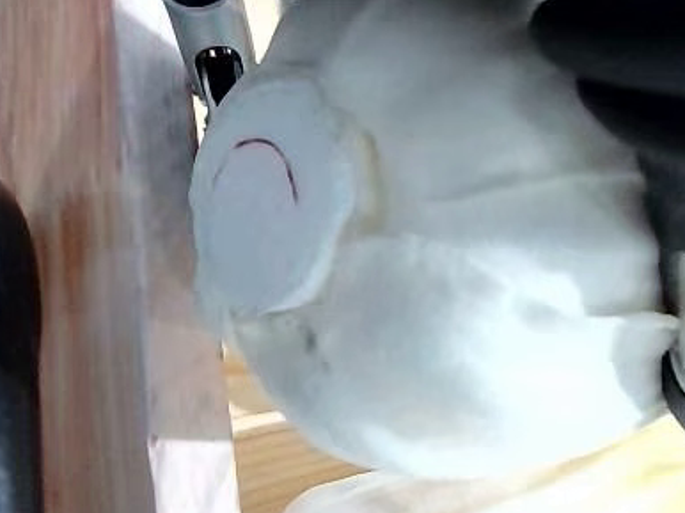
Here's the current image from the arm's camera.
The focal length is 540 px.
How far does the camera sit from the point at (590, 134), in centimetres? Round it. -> 7 cm
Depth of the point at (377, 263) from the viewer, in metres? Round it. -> 0.07 m
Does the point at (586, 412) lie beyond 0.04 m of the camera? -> yes
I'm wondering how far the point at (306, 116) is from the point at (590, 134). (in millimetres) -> 39 mm
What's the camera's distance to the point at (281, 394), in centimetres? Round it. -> 9 cm
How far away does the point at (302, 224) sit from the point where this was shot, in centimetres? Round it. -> 8 cm
